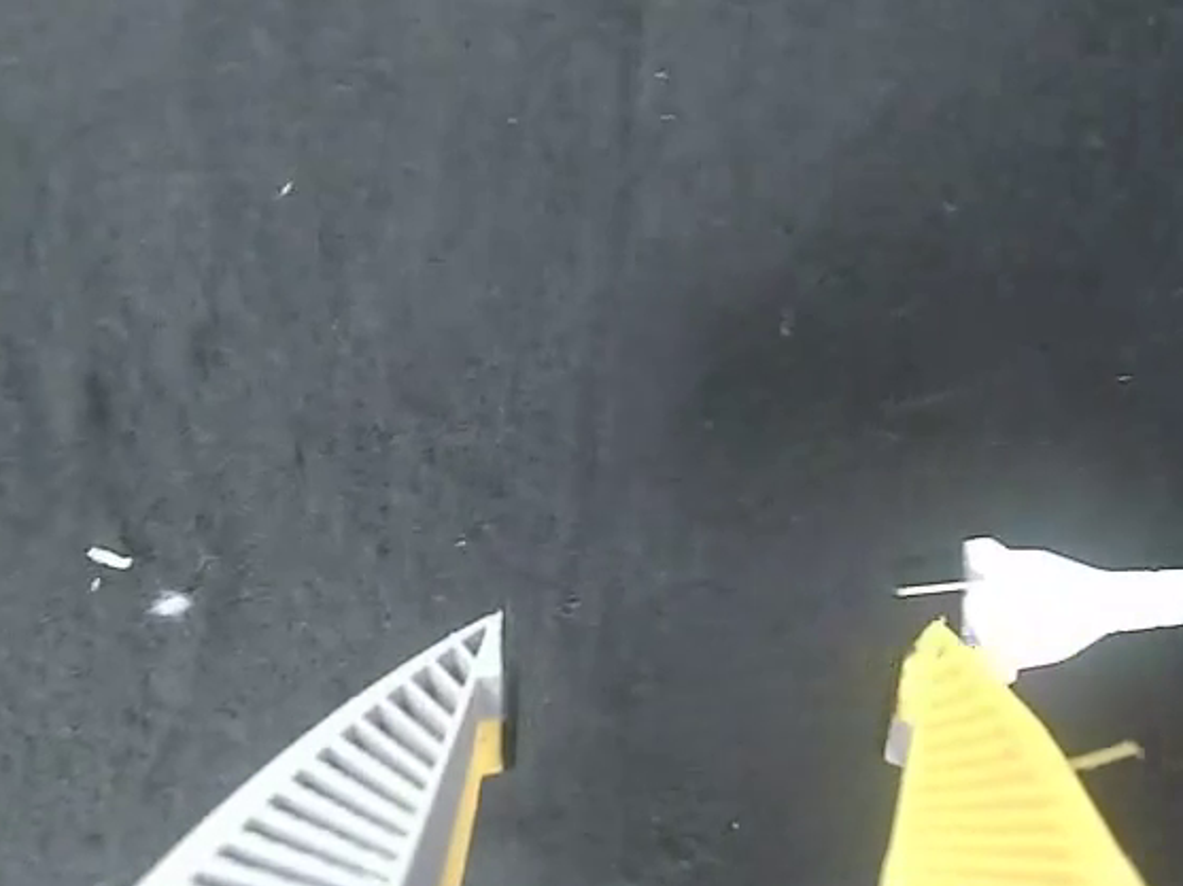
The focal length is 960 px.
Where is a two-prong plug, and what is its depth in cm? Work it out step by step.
Position in the image: (1063, 602)
Endpoints: (1042, 667), (1060, 555)
Span in the image = sqrt((1060 - 1042)**2 + (667 - 555)**2) = 113 px
True span ~ 2.0 cm
Distance = focal length * true span / span in the image = 960 * 2.0 / 113 = 17.0 cm
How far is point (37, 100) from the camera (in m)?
0.146
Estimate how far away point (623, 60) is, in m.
0.143
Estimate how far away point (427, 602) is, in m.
0.165
